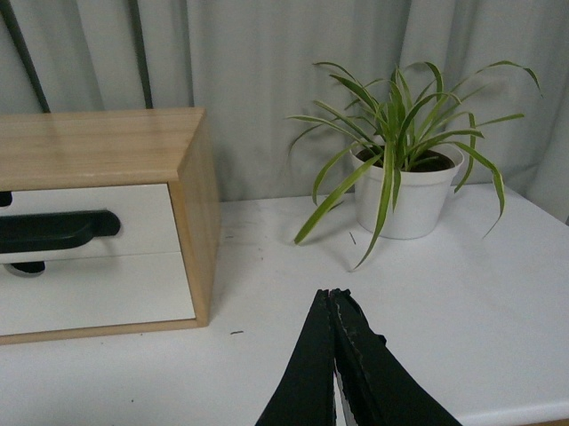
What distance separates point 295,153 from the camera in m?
0.686

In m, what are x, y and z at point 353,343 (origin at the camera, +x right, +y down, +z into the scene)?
(0.015, 0.027, 0.076)

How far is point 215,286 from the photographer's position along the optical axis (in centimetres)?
51.4

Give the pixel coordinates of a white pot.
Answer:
(405,190)

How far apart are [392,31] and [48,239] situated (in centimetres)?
58.1

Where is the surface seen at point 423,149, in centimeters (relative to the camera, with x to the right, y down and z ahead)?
(22.1, -10.8, 56.2)

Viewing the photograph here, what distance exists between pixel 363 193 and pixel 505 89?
33.3 cm

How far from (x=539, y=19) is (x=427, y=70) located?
0.195m

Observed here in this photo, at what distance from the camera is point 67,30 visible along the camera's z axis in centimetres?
52.6

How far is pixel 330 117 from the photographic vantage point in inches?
25.65

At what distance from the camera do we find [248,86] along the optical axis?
60.3 cm

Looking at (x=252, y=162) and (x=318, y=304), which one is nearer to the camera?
(x=318, y=304)

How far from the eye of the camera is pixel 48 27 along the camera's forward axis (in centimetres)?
52.1

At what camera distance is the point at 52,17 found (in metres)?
0.515

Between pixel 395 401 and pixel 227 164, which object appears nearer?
pixel 395 401

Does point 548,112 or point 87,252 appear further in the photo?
point 548,112

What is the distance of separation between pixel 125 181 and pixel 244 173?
377 mm

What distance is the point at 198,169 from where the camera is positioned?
45.1 centimetres
